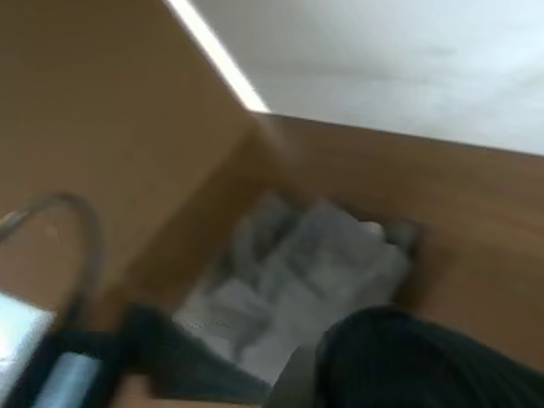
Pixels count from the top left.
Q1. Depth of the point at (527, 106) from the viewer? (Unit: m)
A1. 0.677 m.

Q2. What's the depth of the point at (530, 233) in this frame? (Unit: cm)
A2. 66.0 cm.

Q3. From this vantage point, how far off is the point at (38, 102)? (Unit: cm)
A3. 93.0 cm.

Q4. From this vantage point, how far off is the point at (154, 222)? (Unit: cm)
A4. 109.8 cm.

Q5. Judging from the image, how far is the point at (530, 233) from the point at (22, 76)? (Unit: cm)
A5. 75.7 cm.

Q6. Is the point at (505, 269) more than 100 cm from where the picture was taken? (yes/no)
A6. No.

